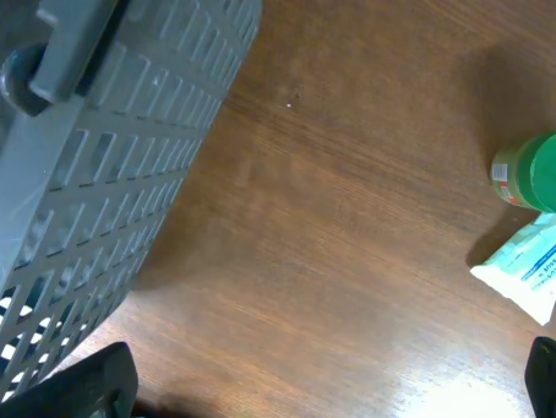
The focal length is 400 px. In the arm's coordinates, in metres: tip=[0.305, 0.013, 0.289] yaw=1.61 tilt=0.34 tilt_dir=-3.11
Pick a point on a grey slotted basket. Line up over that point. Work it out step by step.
Grey slotted basket: pixel (94, 159)
Spot straight below the gripper: (333, 221)
Offset right in the image ~ -0.111 m
Offset up in the image ~ 0.050 m
Image right, in the arm's axes = (cos(yaw), sin(yaw)) = (cos(1.61), sin(1.61)) = (-0.039, 0.999)
Image up, in the arm's axes = (-sin(yaw), cos(yaw)) = (-0.999, -0.039)
Move = offset right * image right + offset up * image up = -0.111 * (-0.039, 0.999) + 0.050 * (-0.999, -0.039) = (-0.046, -0.113) m
Goal = tip + move = (0.305, 0.013) + (-0.046, -0.113) = (0.259, -0.100) m
Length of the move = sqrt((-0.046)**2 + (-0.113)**2) = 0.122 m
Lined up already (within 0.02 m)? 0.122 >= 0.02, so no
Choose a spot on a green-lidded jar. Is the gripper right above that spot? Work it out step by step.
Green-lidded jar: pixel (555, 172)
Spot straight below the gripper: (333, 221)
Offset right in the image ~ 0.170 m
Offset up in the image ~ 0.050 m
Image right, in the arm's axes = (cos(yaw), sin(yaw)) = (cos(1.61), sin(1.61)) = (-0.039, 0.999)
Image up, in the arm's axes = (-sin(yaw), cos(yaw)) = (-0.999, -0.039)
Move = offset right * image right + offset up * image up = 0.170 * (-0.039, 0.999) + 0.050 * (-0.999, -0.039) = (-0.057, 0.168) m
Goal = tip + move = (0.305, 0.013) + (-0.057, 0.168) = (0.248, 0.181) m
Length of the move = sqrt((-0.057)**2 + 0.168**2) = 0.177 m
Lined up (within 0.02 m)? 0.177 >= 0.02, so no
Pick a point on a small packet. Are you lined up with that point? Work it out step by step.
Small packet: pixel (546, 251)
Spot straight below the gripper: (333, 221)
Offset right in the image ~ 0.193 m
Offset up in the image ~ -0.021 m
Image right, in the arm's axes = (cos(yaw), sin(yaw)) = (cos(1.61), sin(1.61)) = (-0.039, 0.999)
Image up, in the arm's axes = (-sin(yaw), cos(yaw)) = (-0.999, -0.039)
Move = offset right * image right + offset up * image up = 0.193 * (-0.039, 0.999) + (-0.021) * (-0.999, -0.039) = (0.013, 0.194) m
Goal = tip + move = (0.305, 0.013) + (0.013, 0.194) = (0.318, 0.207) m
Length of the move = sqrt(0.013**2 + 0.194**2) = 0.194 m
Lined up (within 0.02 m)? 0.194 >= 0.02, so no
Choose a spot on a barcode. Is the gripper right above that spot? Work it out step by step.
Barcode: pixel (500, 167)
Spot straight below the gripper: (333, 221)
Offset right in the image ~ 0.150 m
Offset up in the image ~ 0.055 m
Image right, in the arm's axes = (cos(yaw), sin(yaw)) = (cos(1.61), sin(1.61)) = (-0.039, 0.999)
Image up, in the arm's axes = (-sin(yaw), cos(yaw)) = (-0.999, -0.039)
Move = offset right * image right + offset up * image up = 0.150 * (-0.039, 0.999) + 0.055 * (-0.999, -0.039) = (-0.061, 0.148) m
Goal = tip + move = (0.305, 0.013) + (-0.061, 0.148) = (0.244, 0.161) m
Length of the move = sqrt((-0.061)**2 + 0.148**2) = 0.160 m
Lined up (within 0.02 m)? 0.160 >= 0.02, so no
